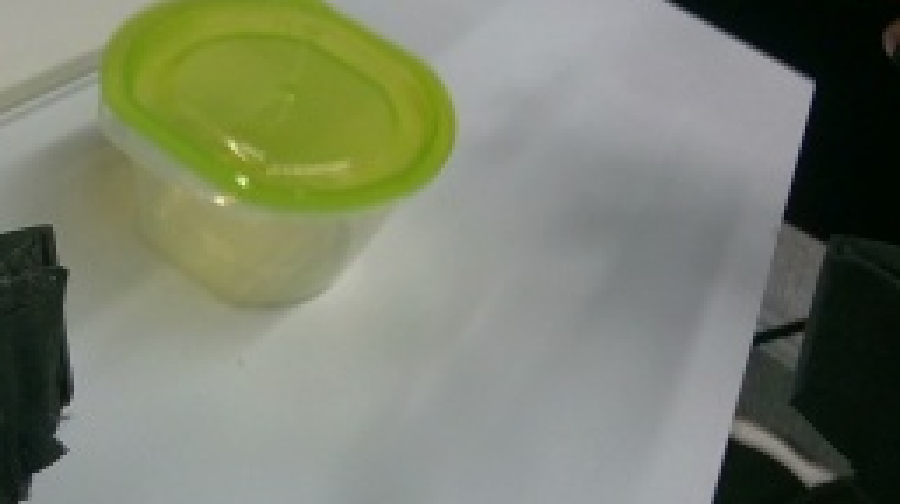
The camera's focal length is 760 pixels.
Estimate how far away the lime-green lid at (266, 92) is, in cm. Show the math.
Physical span ≈ 9.8 cm
Endpoints: (140, 14), (419, 187)
Span in the image = √((419 - 140)² + (187 - 14)²) = 328 px
Distance from the camera = focal length · physical span / span in the image = 760 · 9.8 / 328 = 22.7 cm
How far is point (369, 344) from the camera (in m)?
0.245
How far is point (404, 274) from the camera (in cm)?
27.2
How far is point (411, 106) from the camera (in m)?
0.240
